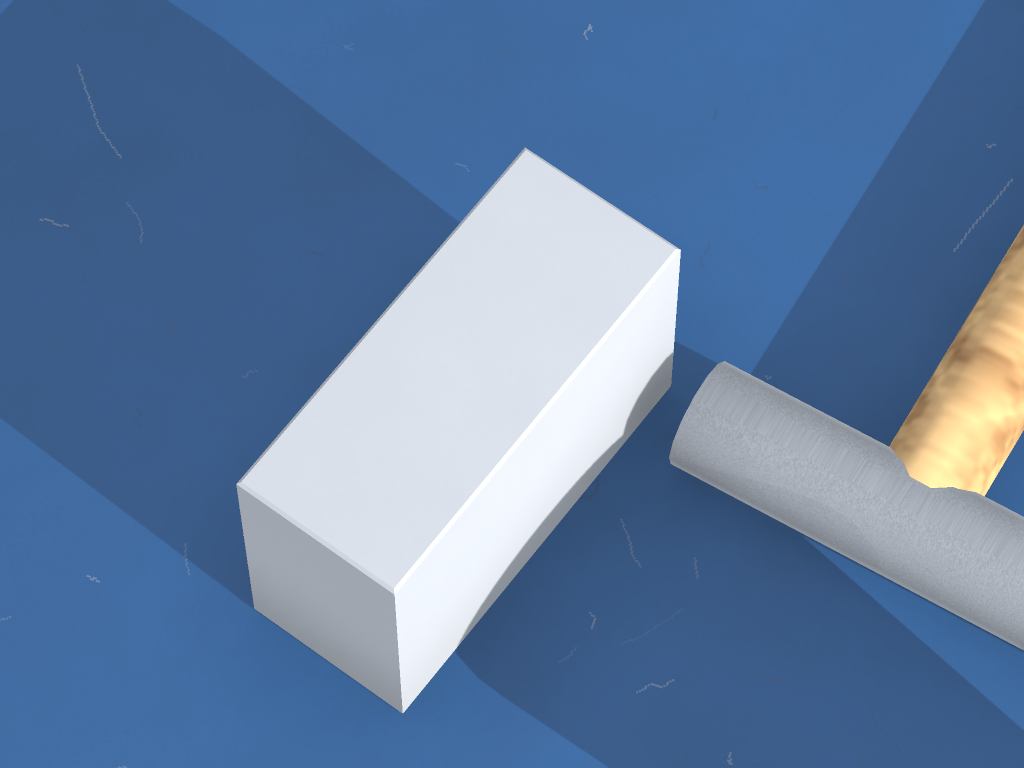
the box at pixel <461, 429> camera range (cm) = 92.8
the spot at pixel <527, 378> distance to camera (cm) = 93.3
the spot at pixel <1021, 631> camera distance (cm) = 96.5
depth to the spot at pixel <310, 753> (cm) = 97.1
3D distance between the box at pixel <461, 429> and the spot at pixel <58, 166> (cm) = 16.0
